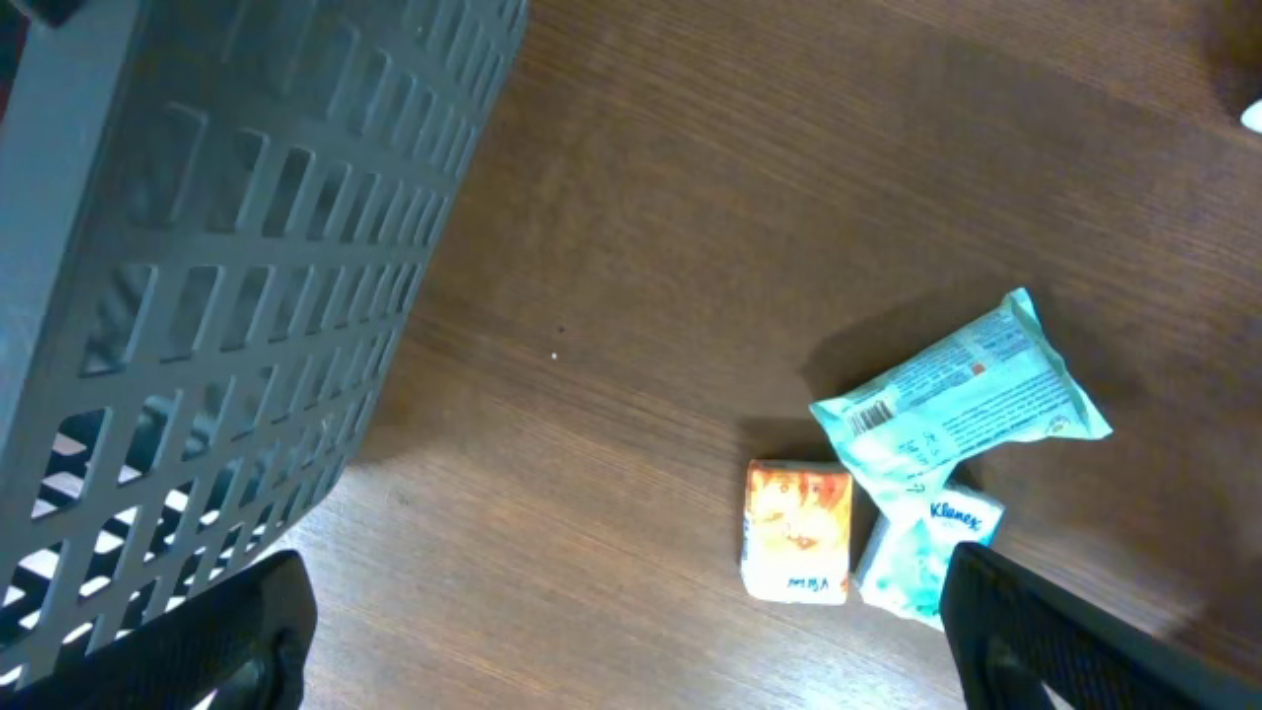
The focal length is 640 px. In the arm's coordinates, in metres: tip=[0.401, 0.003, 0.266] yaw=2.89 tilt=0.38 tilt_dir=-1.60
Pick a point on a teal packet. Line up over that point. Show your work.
Teal packet: at (982, 393)
Where the gripper would land: (674, 376)
Error right in the image ≈ 0.156 m
Error up in the image ≈ -0.001 m
Image right, in the arm's axes = (cos(yaw), sin(yaw)) = (cos(2.89), sin(2.89)) = (-0.969, 0.249)
Image up, in the arm's axes = (-sin(yaw), cos(yaw)) = (-0.249, -0.969)
Move = error right · image right + error up · image up = 0.156 · (-0.969, 0.249) + (-0.001) · (-0.249, -0.969) = (-0.151, 0.040) m
New position = tip + move = (0.401, 0.003) + (-0.151, 0.040) = (0.250, 0.043) m
Distance to move = √((-0.151)² + 0.040²) = 0.156 m
Lined up before the move (within 0.02 m)? 0.156 ≥ 0.02, so no
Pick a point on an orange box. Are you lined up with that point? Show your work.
Orange box: at (795, 553)
Where the gripper would land: (674, 376)
Error right in the image ≈ 0.068 m
Error up in the image ≈ -0.092 m
Image right, in the arm's axes = (cos(yaw), sin(yaw)) = (cos(2.89), sin(2.89)) = (-0.969, 0.249)
Image up, in the arm's axes = (-sin(yaw), cos(yaw)) = (-0.249, -0.969)
Move = error right · image right + error up · image up = 0.068 · (-0.969, 0.249) + (-0.092) · (-0.249, -0.969) = (-0.043, 0.106) m
New position = tip + move = (0.401, 0.003) + (-0.043, 0.106) = (0.358, 0.109) m
Distance to move = √((-0.043)² + 0.106²) = 0.114 m
Lined up (within 0.02 m)? 0.114 ≥ 0.02, so no
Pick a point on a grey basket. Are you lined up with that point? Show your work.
Grey basket: at (239, 135)
Where the gripper would land: (674, 376)
Error right in the image ≈ -0.107 m
Error up in the image ≈ 0.082 m
Image right, in the arm's axes = (cos(yaw), sin(yaw)) = (cos(2.89), sin(2.89)) = (-0.969, 0.249)
Image up, in the arm's axes = (-sin(yaw), cos(yaw)) = (-0.249, -0.969)
Move = error right · image right + error up · image up = -0.107 · (-0.969, 0.249) + 0.082 · (-0.249, -0.969) = (0.083, -0.106) m
New position = tip + move = (0.401, 0.003) + (0.083, -0.106) = (0.484, -0.103) m
Distance to move = √(0.083² + (-0.106)²) = 0.135 m
Lined up (within 0.02 m)? 0.135 ≥ 0.02, so no
